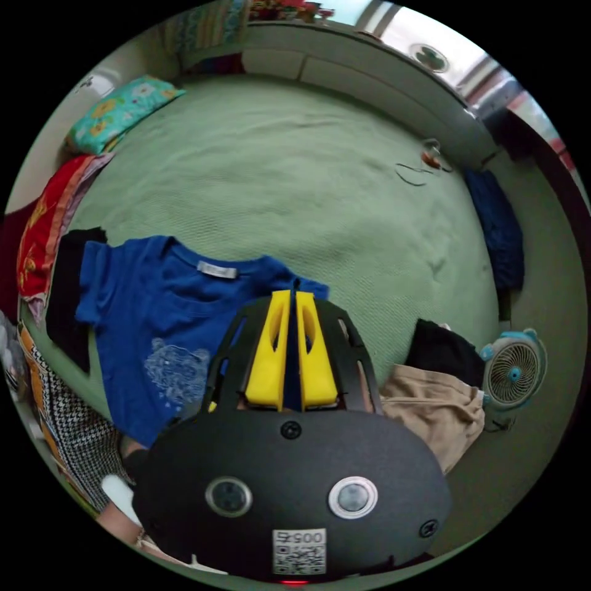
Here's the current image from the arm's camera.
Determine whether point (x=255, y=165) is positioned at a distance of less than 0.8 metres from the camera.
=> Yes
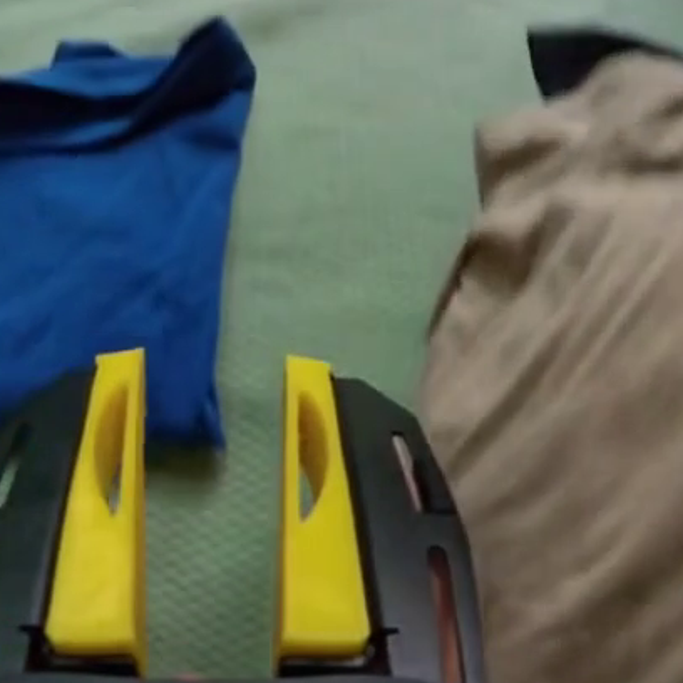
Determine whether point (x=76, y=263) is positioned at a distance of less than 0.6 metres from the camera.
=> Yes
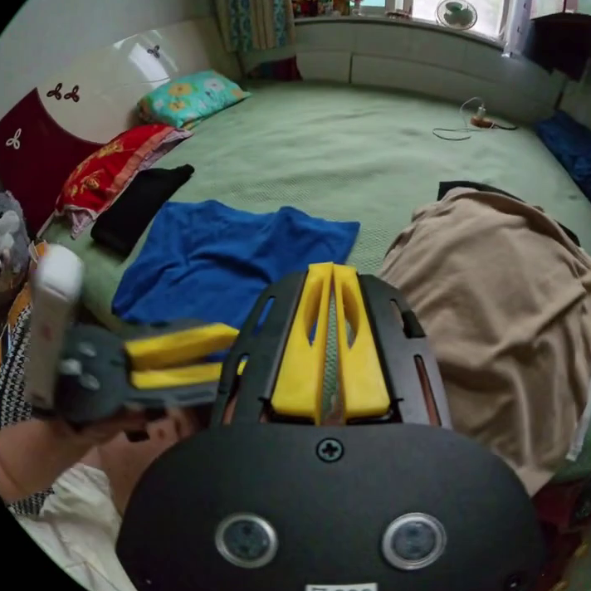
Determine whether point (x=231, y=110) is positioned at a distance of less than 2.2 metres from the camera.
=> Yes
